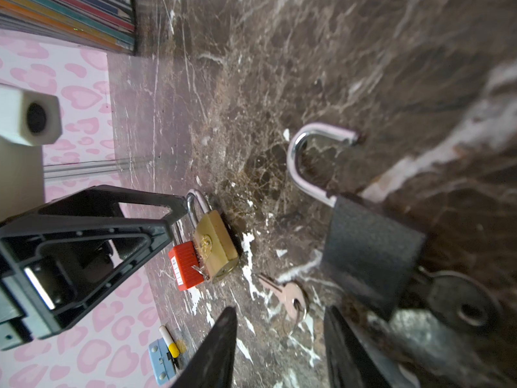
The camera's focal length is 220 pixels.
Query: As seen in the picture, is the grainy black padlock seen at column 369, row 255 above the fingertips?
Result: yes
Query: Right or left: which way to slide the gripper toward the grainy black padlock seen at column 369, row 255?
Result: right
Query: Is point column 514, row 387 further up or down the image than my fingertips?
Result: down
